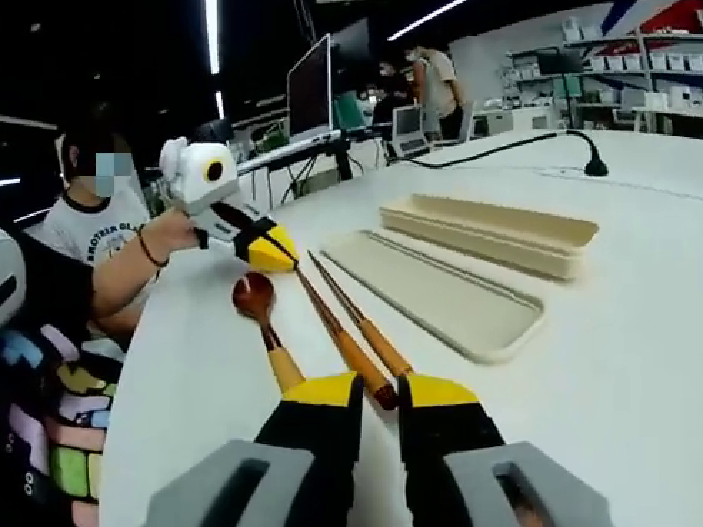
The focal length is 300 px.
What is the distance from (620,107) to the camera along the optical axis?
2.53 m

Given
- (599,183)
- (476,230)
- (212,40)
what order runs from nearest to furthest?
(476,230) < (599,183) < (212,40)

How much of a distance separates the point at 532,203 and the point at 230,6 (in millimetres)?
3807

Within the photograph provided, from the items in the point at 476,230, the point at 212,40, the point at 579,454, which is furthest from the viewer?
the point at 212,40

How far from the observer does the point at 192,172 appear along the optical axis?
276mm

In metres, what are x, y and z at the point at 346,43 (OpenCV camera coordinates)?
(-0.068, -1.415, 1.578)

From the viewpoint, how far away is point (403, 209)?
1.164 feet

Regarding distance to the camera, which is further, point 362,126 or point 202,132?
point 202,132

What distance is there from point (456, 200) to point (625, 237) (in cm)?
17.1

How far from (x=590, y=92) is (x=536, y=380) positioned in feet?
17.04

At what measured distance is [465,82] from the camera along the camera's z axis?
16.120ft

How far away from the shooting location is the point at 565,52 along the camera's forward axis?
215.6 centimetres

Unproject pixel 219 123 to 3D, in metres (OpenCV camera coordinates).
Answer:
(-1.859, -1.856, 3.532)

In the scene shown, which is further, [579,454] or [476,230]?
[476,230]

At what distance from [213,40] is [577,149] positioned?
13.130ft

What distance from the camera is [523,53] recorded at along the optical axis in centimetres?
358.3

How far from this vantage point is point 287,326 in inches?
8.50

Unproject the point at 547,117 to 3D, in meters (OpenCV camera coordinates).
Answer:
(2.373, -1.752, 2.785)

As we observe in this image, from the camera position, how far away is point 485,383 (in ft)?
0.40

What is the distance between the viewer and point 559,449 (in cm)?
7.7

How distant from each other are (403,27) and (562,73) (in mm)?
2800

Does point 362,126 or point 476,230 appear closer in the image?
point 476,230

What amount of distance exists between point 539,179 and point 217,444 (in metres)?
0.46
